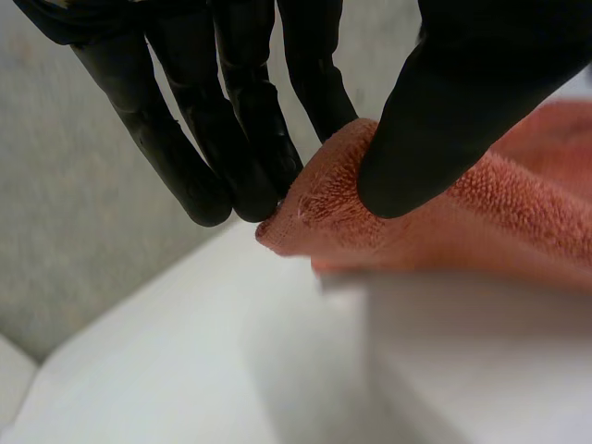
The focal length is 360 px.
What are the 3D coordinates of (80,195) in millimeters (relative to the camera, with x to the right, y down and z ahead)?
(-356, -49, 594)

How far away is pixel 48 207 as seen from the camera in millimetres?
581

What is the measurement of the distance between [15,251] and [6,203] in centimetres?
7.9

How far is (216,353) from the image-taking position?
14.94 inches

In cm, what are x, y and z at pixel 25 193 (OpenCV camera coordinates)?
(-42.4, -4.9, 56.2)

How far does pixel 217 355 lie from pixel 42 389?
0.349 meters

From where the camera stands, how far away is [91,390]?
1.477ft

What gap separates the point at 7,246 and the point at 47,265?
6.2cm

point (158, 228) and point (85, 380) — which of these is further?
point (158, 228)

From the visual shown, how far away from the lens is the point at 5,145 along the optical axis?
528mm

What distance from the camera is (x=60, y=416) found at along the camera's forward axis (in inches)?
17.20

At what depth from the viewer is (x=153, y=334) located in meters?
0.489

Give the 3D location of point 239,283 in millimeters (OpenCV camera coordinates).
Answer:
(-76, 77, 480)

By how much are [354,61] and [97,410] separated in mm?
709

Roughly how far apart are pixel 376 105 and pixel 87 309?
698 millimetres

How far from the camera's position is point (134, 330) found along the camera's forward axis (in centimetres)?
52.8

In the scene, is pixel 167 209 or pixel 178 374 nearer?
pixel 178 374

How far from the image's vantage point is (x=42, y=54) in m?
0.503

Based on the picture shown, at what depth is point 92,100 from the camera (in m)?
0.548

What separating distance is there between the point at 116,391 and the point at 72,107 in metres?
0.412

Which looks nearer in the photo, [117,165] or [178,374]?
[178,374]
